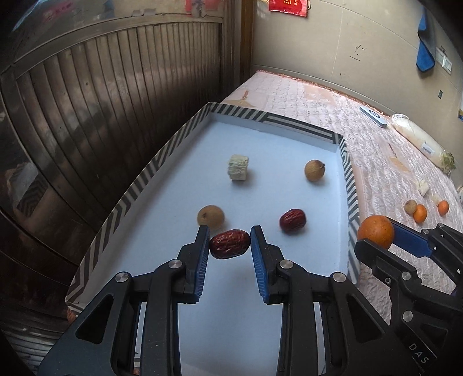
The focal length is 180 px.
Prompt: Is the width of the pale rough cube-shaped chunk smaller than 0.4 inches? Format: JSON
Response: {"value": false}

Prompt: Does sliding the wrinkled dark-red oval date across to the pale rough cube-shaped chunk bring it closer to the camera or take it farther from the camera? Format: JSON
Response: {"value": "farther"}

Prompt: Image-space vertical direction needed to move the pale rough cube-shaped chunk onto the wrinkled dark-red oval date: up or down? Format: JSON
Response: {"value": "down"}

